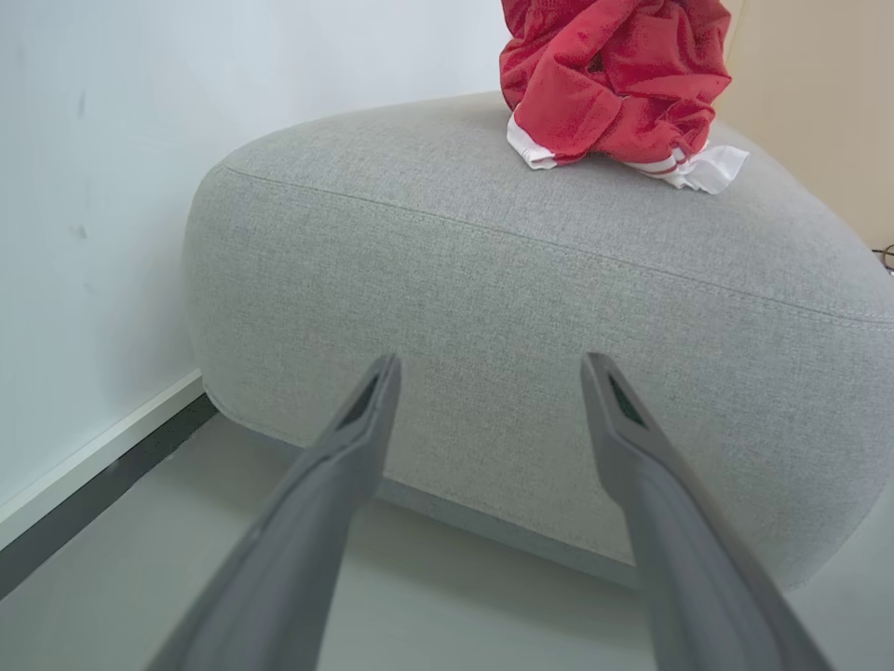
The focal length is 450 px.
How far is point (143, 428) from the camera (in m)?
0.429
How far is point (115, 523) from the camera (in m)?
0.374
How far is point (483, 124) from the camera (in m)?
0.377
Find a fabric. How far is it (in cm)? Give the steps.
Location: (615, 75)
Edge pixels: (505, 96), (716, 96)
Apparent size = 716 − 505 = 211 px
Real size ≈ 14.9 cm
Depth = focal length × real size / apparent size = 450 × 14.9 / 211 = 31.8 cm
